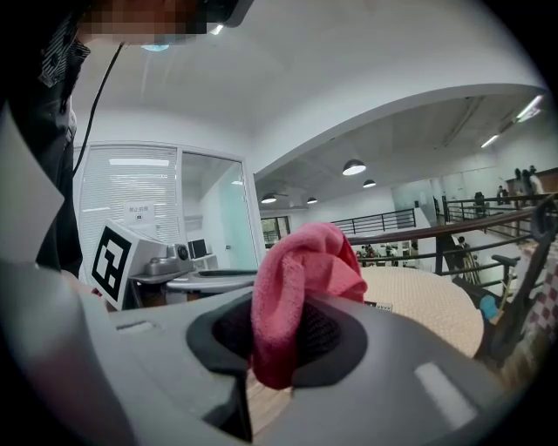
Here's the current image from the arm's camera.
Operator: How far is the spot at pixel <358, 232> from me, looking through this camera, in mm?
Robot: Depth: 6843 mm.
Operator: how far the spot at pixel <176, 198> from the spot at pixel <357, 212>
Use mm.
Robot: Approximately 7833 mm.
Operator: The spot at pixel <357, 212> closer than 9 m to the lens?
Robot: yes
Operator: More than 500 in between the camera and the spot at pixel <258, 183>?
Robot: no
